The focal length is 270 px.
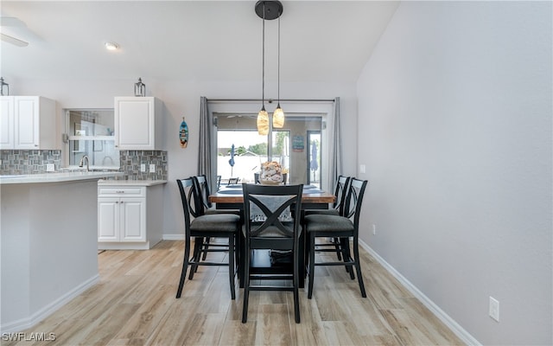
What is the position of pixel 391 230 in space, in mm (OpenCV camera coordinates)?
(1241, 618, 2867)

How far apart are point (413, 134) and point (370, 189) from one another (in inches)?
49.4

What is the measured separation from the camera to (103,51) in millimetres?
3537

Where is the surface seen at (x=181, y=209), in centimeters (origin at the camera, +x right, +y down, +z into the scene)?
(-147, 56, 409)

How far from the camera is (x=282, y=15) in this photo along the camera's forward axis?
9.86ft

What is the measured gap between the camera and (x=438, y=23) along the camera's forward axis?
6.85 ft

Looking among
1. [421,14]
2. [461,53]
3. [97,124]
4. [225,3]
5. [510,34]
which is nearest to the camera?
[510,34]

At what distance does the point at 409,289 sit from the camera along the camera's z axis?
2.41m

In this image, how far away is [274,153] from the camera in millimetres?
4383

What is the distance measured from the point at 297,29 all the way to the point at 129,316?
333 centimetres

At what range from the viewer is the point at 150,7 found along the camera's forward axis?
2.92m

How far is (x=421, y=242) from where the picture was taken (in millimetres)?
2289

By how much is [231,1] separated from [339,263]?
2.88 metres

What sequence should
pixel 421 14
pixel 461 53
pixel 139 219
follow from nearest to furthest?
pixel 461 53 < pixel 421 14 < pixel 139 219

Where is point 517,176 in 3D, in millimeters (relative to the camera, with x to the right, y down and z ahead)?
(1244, 16, 1378)

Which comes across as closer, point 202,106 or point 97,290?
point 97,290

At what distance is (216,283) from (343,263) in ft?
4.01

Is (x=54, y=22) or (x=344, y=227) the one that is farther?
(x=54, y=22)

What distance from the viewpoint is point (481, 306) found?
161 centimetres

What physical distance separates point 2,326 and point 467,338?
120 inches

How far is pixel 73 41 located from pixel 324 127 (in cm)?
362

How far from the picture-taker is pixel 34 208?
74.7 inches

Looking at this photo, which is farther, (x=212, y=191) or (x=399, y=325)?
(x=212, y=191)
